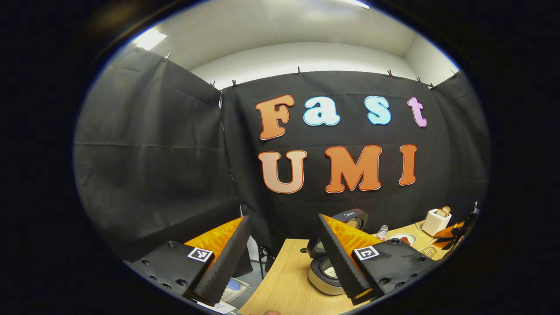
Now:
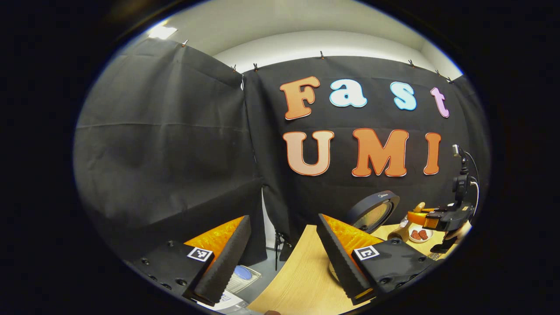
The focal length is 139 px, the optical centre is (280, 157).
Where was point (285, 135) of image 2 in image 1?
[260, 155]
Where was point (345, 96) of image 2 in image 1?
[319, 114]
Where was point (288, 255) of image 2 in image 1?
[270, 266]
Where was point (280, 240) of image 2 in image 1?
[263, 253]
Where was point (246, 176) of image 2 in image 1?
[224, 195]
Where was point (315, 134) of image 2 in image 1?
[288, 154]
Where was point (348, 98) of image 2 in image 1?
[321, 116]
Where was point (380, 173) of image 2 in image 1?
[354, 188]
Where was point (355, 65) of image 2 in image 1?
[331, 81]
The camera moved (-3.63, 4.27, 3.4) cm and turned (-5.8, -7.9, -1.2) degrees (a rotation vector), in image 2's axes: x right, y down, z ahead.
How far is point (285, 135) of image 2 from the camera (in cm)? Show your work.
Match in image 1: (260, 155)
Lens distortion: small
With the camera's turn undone = (260, 155) rotated by (5.8, 7.9, 1.2) degrees = (279, 141)
Disparity in x = 279 - 285 = -6 px, too small to triangulate
Depth ≈ 84.9 cm
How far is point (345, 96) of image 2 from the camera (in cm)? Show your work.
Match in image 1: (319, 114)
Lens distortion: too large to triangulate
Depth ≈ 68.0 cm
